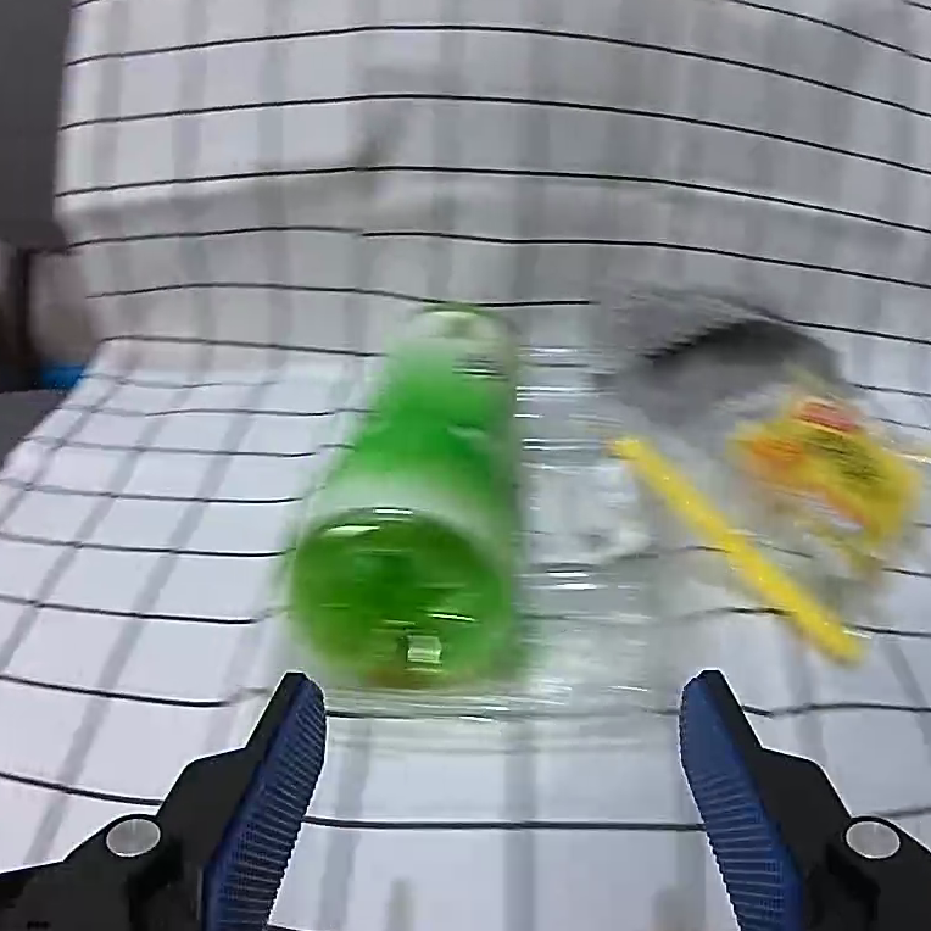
Is the green plastic bottle less wide than 8 cm?
(A) Yes
(B) No
(A)
is the yellow straw down or up from the grid-patterned cloth at [385, 65] in the photo? pick one
(A) up
(B) down
(B)
Seen from the camera, does the green plastic bottle have to move closer or farther to get over to the grid-patterned cloth at [385, 65]?
(A) closer
(B) farther
(B)
If you use the green plastic bottle as a reference, is the yellow straw on the left or the right in the photo?
(A) left
(B) right
(B)
